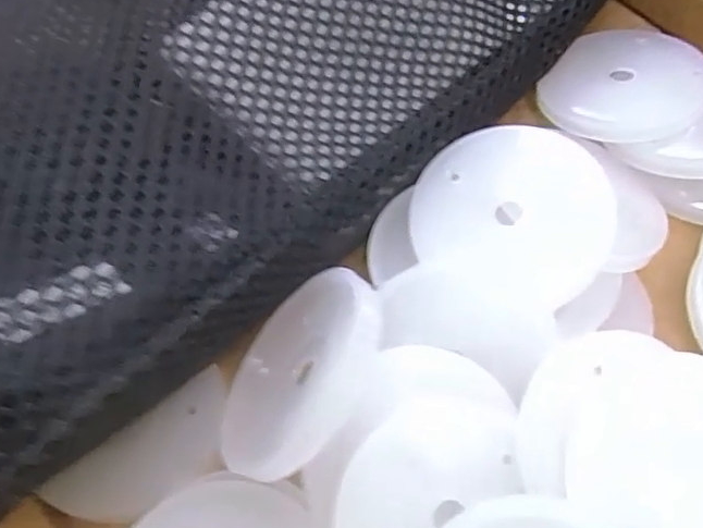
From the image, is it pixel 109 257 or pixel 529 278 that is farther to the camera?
pixel 529 278

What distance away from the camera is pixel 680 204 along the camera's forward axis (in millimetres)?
189

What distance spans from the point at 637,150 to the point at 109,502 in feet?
0.573

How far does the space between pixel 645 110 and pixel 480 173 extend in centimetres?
6.5

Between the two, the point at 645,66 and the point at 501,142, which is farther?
the point at 645,66

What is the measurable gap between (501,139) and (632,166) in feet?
0.161

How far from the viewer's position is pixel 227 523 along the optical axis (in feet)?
0.482

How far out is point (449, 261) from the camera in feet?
0.525

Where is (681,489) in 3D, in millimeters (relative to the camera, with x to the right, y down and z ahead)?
(65, 44, 125)

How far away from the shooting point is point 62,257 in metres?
0.133

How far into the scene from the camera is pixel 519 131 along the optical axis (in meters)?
0.173

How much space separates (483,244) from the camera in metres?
0.163

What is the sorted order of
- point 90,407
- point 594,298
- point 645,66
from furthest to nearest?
point 645,66, point 594,298, point 90,407

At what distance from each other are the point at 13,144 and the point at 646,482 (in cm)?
15.5

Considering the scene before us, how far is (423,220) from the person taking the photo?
0.547ft

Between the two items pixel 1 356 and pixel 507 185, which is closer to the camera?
pixel 1 356

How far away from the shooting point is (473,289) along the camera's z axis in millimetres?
157

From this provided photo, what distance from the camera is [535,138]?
171mm

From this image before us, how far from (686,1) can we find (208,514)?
219 mm

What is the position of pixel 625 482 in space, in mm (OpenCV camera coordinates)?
(55, 44, 128)

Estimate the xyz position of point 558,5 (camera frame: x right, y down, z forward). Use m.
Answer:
(0.064, -0.079, 0.196)

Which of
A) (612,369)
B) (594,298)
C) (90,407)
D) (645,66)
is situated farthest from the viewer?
(645,66)
